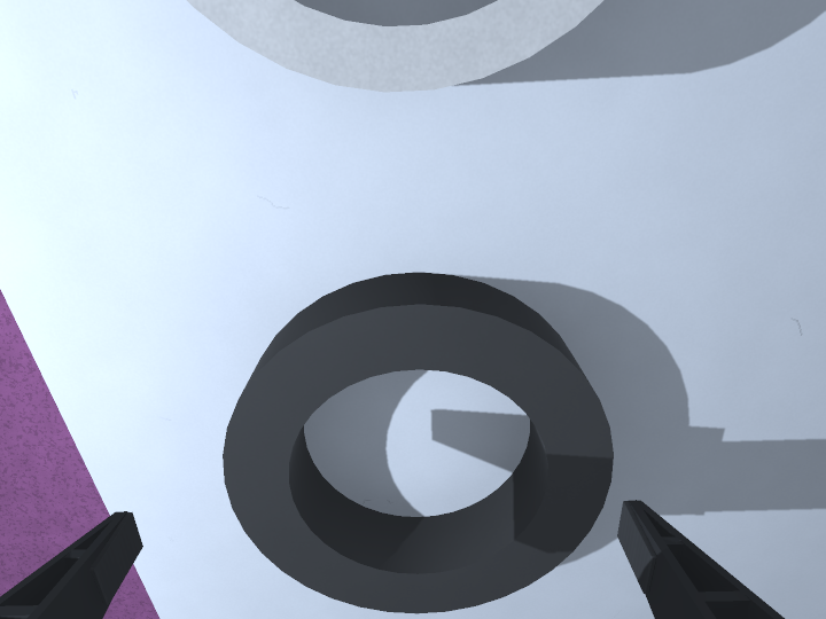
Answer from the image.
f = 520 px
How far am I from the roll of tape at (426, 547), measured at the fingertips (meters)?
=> 0.075 meters
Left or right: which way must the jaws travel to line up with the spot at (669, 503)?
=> right
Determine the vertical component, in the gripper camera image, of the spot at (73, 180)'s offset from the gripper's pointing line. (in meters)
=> up 0.063 meters
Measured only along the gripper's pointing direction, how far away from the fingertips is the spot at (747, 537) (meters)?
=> 0.061 meters
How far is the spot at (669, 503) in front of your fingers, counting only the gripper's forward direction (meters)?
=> 0.061 meters
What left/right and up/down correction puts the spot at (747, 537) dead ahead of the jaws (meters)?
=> right 0.133 meters, down 0.069 meters
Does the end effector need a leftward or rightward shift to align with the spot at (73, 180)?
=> left
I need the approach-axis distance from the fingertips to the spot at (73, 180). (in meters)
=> 0.058 meters
